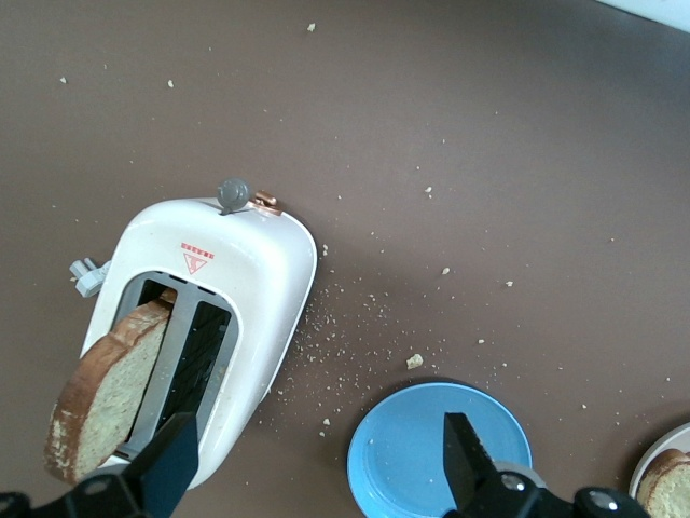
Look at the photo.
1. Point to a slice.
<107, 394>
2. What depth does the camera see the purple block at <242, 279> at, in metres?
I can't find the purple block in this picture.
3. What's the z-distance of the point at <331, 466> from the camera, in metres?
From the viewpoint of this photo, the point at <331, 466> is 0.483 metres away.
4. At what distance from the camera does the point at <474, 257> appear, in metres?
The photo places the point at <474, 257> at a depth of 0.438 metres.
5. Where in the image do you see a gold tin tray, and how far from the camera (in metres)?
No gold tin tray in view, so I can't say.
